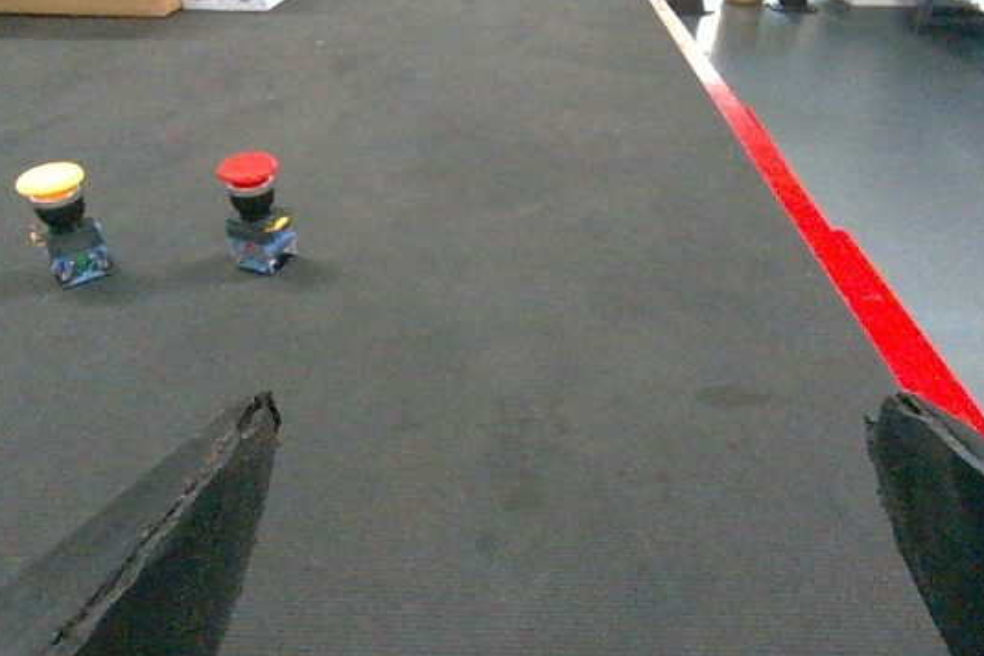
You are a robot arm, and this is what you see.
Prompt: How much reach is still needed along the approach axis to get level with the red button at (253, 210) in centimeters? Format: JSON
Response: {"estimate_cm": 36.1}

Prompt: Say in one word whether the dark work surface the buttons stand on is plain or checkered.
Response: Plain

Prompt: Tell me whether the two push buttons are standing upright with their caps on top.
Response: Yes, both are upright.

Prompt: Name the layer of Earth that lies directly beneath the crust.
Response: The mantle

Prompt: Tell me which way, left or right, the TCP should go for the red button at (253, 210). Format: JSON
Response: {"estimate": "left"}

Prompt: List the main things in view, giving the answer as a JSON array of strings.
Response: ["yellow push button", "red push button", "dark grey work surface", "red edge strip", "two black gripper fingers", "grey floor"]

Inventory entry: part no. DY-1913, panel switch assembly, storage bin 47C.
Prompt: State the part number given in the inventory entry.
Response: DY-1913

